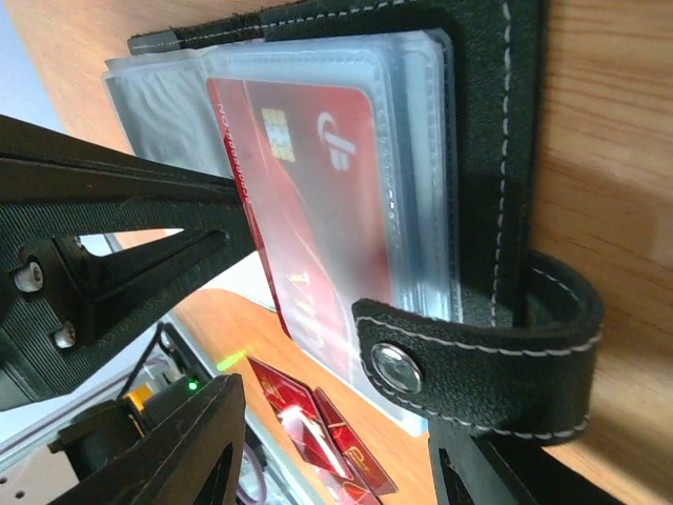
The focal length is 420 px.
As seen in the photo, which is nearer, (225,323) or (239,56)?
(239,56)

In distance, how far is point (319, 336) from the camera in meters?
0.12

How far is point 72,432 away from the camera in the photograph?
363 mm

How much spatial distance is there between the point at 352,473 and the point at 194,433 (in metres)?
0.16

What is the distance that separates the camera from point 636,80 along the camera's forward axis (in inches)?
1.86

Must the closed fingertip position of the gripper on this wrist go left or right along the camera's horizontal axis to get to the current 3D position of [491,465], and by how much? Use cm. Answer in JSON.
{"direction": "right", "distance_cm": 2.3}

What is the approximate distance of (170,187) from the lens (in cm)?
10.8

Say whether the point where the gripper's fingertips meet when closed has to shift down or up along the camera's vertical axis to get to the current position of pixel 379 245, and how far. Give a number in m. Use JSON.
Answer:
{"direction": "up", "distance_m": 0.035}

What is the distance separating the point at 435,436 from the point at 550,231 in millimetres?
53

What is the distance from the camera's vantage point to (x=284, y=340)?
0.19 meters

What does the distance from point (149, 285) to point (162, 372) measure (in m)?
0.42

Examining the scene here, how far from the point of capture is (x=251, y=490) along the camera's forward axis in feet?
1.33

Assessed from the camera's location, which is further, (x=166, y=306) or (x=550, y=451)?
(x=166, y=306)

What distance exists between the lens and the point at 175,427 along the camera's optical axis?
0.07m

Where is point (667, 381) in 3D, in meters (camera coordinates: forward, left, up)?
(0.061, -0.050, -0.020)

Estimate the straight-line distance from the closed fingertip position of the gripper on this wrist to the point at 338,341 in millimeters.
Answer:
18

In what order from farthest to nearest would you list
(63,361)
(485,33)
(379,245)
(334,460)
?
(334,460) → (63,361) → (379,245) → (485,33)

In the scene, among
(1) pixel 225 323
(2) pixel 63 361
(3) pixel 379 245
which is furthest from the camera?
(1) pixel 225 323

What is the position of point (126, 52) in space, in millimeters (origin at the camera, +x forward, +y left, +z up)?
(177, 90, 86)

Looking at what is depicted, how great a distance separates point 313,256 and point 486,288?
4.2 cm

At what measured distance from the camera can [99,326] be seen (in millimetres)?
116

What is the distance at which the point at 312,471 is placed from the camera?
0.895 feet

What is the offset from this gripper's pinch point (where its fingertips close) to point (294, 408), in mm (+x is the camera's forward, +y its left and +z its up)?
(135, 22, -55)

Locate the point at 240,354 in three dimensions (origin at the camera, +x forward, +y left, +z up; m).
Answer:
(0.283, 0.064, -0.071)

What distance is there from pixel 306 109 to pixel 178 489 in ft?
0.22

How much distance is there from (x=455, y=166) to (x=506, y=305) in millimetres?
26

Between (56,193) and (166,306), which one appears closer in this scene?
(56,193)
